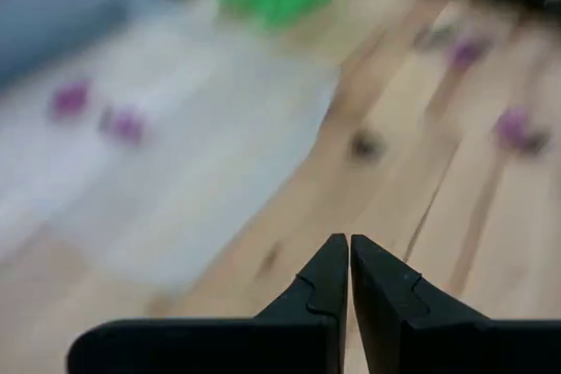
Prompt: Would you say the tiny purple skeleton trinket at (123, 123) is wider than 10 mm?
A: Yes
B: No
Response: A

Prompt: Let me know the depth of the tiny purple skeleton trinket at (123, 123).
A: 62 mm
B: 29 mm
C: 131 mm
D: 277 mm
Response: D

